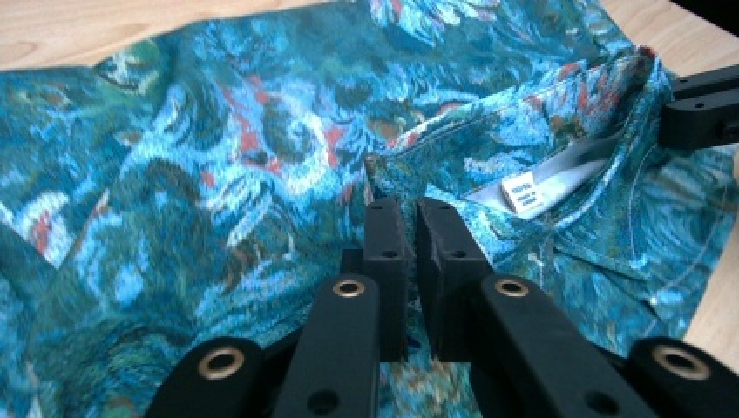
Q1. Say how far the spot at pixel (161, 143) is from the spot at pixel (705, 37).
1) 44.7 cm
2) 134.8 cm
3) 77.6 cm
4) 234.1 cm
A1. 1) 44.7 cm

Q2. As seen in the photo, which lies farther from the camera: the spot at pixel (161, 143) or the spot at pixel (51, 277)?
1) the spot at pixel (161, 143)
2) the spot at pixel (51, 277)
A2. 1) the spot at pixel (161, 143)

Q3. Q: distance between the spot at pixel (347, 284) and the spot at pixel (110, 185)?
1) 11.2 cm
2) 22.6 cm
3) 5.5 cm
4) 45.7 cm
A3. 1) 11.2 cm

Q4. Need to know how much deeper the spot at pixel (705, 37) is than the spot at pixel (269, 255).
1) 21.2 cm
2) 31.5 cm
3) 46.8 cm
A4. 1) 21.2 cm

